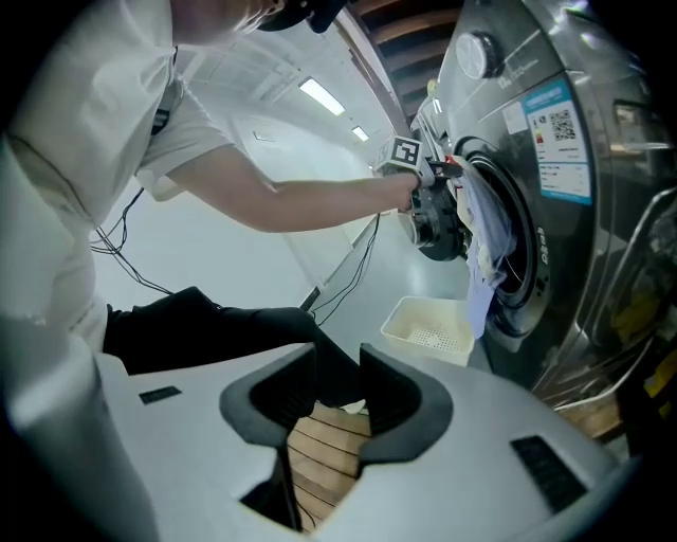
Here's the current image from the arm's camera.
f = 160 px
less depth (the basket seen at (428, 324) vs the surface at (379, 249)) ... basket seen at (428, 324)
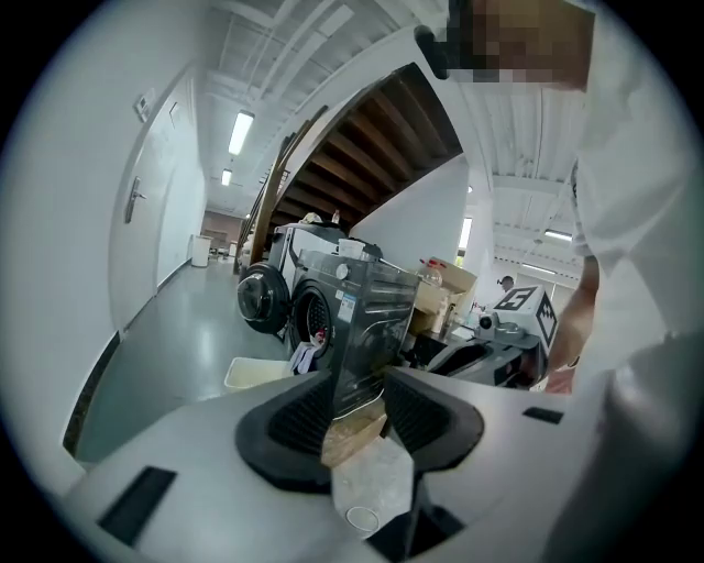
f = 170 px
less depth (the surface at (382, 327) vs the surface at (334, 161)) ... surface at (382, 327)
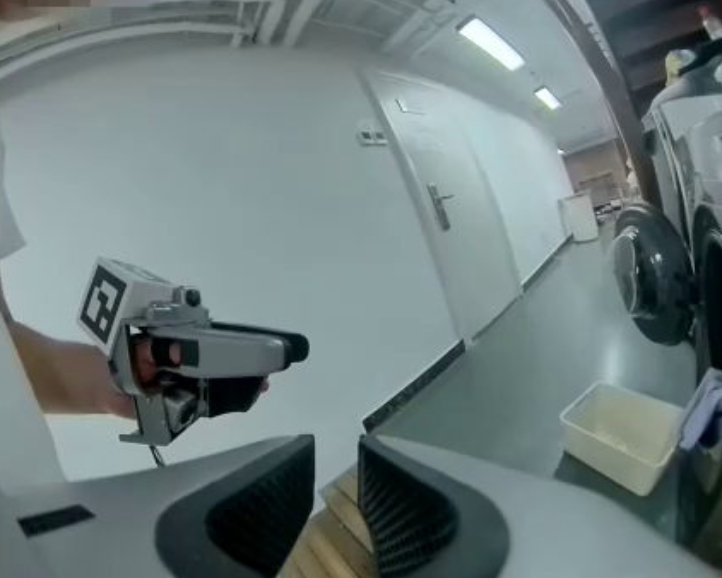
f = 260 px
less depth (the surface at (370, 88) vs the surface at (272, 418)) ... surface at (272, 418)
